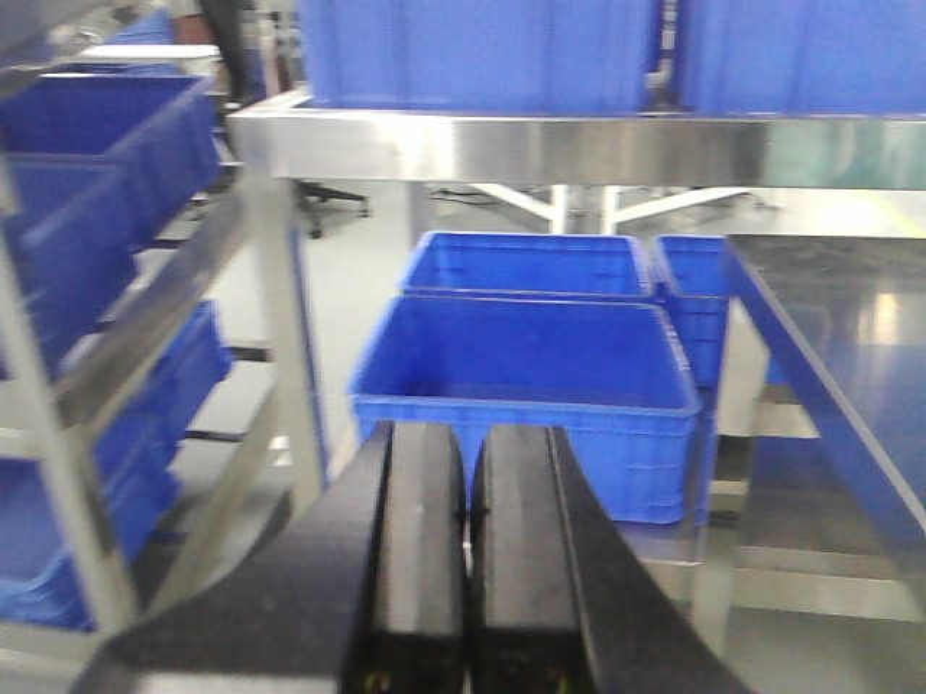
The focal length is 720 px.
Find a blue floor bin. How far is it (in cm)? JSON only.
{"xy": [596, 369], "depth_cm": 113.4}
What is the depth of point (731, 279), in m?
0.619
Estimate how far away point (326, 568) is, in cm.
7.5
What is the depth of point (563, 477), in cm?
9.6
